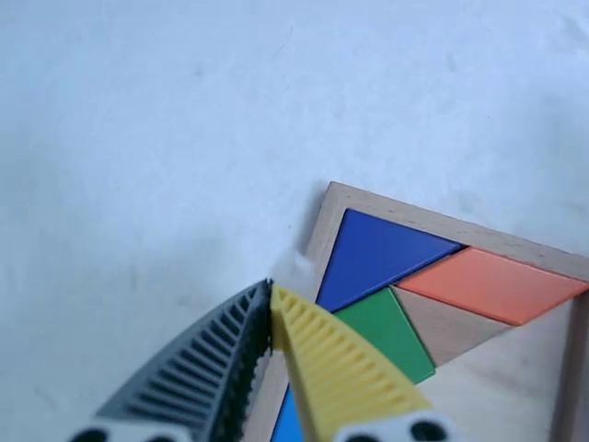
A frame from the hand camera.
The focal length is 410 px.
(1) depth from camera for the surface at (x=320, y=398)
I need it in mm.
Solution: about 85 millimeters
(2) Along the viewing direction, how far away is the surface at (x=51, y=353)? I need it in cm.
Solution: about 16.0 centimeters
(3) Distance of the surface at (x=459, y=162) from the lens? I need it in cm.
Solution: about 18.5 centimeters
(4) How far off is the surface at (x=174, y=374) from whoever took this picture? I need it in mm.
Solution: about 88 millimeters
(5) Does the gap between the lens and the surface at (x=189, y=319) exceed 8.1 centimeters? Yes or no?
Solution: yes
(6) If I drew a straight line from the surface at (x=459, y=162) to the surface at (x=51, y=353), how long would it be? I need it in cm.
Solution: about 18.5 centimeters
